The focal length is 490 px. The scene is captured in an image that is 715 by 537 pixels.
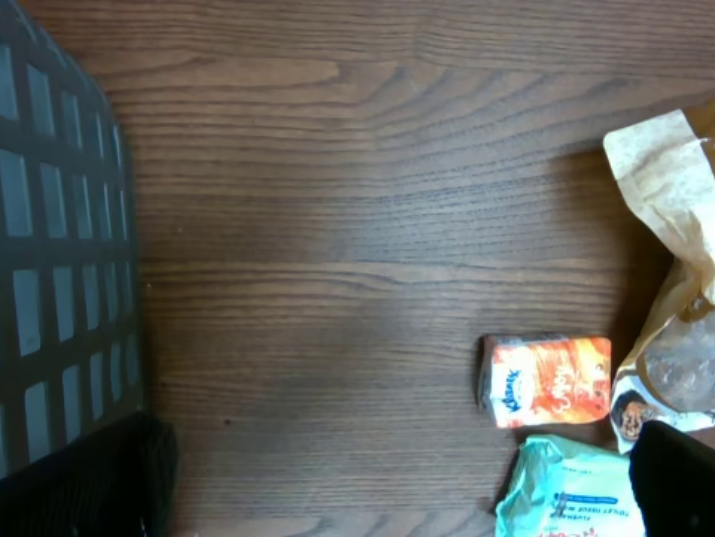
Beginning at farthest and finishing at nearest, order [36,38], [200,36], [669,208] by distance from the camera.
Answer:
1. [200,36]
2. [669,208]
3. [36,38]

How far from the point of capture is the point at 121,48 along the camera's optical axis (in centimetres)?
29.6

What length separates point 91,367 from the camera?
0.205 meters

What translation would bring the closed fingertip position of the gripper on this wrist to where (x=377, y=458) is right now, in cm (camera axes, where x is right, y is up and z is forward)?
(0.6, -8.8, 21.4)

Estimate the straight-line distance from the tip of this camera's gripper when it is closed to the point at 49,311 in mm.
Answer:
138

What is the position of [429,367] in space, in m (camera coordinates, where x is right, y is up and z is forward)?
(0.047, -0.063, 0.307)

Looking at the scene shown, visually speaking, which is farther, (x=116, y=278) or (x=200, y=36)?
(x=200, y=36)

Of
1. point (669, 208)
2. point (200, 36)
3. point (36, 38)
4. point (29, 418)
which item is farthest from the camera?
point (200, 36)

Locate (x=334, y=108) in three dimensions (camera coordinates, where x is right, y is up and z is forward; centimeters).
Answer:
(-1.4, 9.8, 29.9)

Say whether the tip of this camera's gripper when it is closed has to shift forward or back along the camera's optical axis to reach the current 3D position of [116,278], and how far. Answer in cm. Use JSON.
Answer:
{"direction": "forward", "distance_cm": 14.7}

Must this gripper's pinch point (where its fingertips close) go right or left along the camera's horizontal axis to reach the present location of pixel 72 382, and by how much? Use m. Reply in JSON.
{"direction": "left", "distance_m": 0.112}

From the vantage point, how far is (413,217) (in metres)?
0.303

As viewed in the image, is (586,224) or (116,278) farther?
(586,224)

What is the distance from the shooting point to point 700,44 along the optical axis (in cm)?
30.1

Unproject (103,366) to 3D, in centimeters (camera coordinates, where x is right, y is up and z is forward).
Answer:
(-10.9, -4.2, 21.8)

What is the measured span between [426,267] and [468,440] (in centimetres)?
11.6

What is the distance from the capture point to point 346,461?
308 mm

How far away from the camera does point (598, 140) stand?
303 millimetres

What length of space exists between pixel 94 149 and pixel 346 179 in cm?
13.4

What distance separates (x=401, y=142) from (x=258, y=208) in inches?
3.81

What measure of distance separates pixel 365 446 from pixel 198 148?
0.211 metres

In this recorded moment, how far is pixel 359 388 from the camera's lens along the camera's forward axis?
30.6 centimetres

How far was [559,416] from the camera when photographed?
0.282m

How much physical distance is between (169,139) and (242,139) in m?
0.043

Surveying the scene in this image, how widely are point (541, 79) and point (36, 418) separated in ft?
1.015

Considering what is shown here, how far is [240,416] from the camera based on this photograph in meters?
0.306
